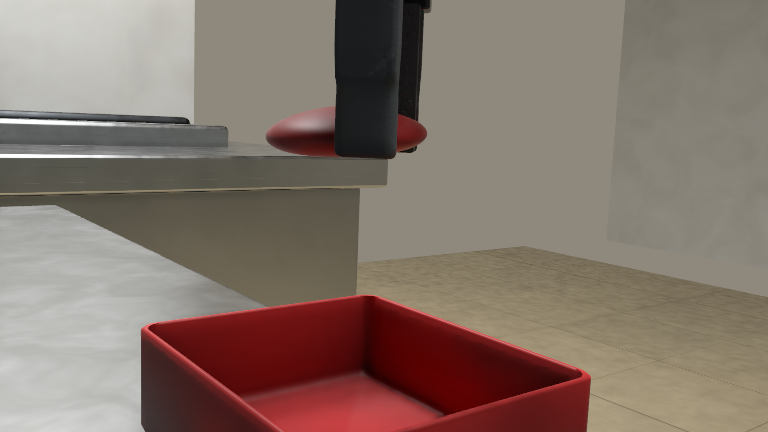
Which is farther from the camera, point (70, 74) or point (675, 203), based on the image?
point (675, 203)

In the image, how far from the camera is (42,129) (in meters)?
1.73

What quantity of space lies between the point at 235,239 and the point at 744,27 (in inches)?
205.48

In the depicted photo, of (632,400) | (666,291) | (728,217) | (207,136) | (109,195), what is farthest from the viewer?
(728,217)

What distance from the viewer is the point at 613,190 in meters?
6.56

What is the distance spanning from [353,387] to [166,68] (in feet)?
11.26

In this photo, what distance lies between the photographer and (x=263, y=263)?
5.629ft

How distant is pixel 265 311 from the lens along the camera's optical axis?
32.7 cm

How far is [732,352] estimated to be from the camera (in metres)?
3.31

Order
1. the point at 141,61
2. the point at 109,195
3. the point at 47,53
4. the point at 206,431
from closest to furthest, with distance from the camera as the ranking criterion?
the point at 206,431, the point at 109,195, the point at 47,53, the point at 141,61

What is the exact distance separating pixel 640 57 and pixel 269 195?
17.697 feet

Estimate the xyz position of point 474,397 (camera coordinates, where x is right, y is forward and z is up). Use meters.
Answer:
(0.038, 0.304, -0.077)

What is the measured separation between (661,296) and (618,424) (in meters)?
2.19

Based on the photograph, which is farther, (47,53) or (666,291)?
(666,291)

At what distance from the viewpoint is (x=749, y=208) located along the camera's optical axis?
18.286ft

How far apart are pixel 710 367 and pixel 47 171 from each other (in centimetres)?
277.8

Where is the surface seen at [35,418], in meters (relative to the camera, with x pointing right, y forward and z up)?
(-0.149, 0.306, -0.087)

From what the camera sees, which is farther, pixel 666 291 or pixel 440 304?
pixel 666 291

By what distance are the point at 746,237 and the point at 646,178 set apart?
997 mm

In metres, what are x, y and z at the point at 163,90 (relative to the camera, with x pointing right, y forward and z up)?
(-1.085, 3.514, 0.618)

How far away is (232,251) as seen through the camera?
1663 millimetres

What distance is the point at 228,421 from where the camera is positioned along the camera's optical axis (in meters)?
0.22

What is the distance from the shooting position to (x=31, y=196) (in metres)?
1.39
